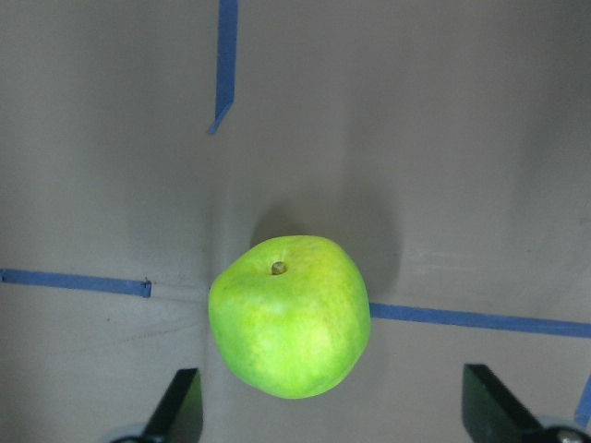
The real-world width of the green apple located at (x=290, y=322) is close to 80 mm.
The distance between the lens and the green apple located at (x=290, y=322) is 203 mm.
